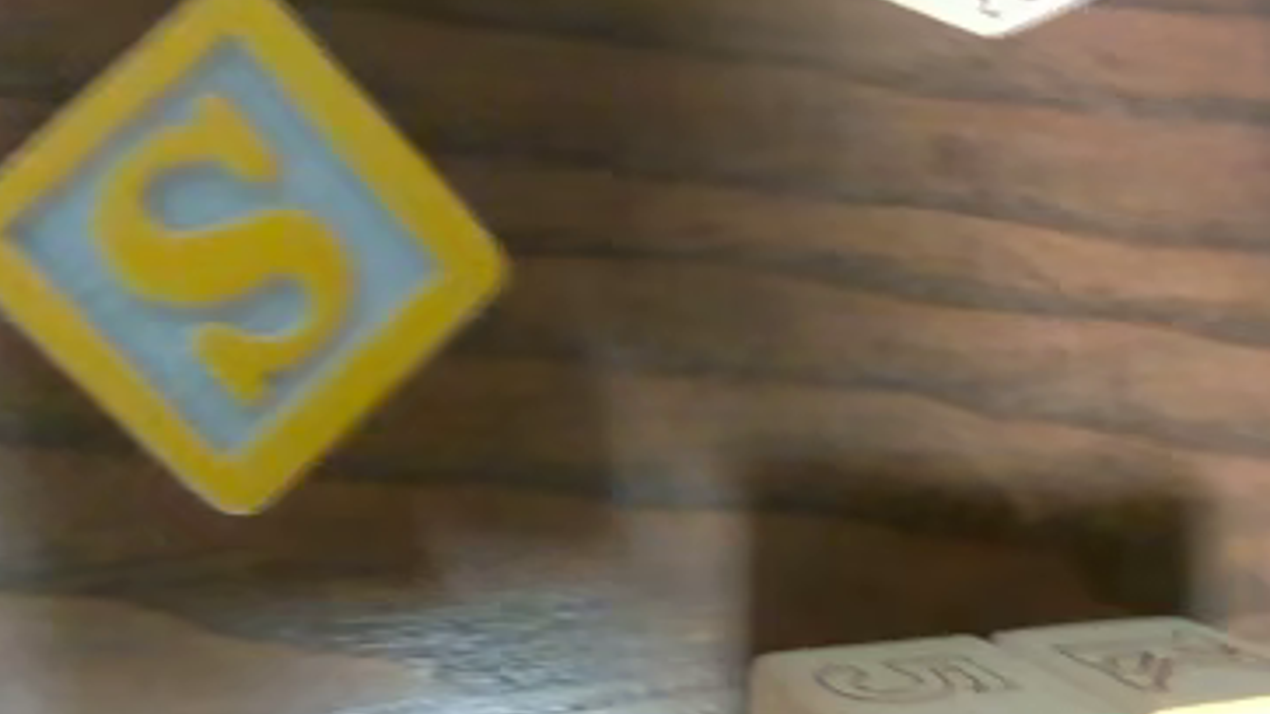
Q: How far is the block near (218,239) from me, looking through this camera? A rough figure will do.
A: 3 in
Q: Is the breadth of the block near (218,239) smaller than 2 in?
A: yep
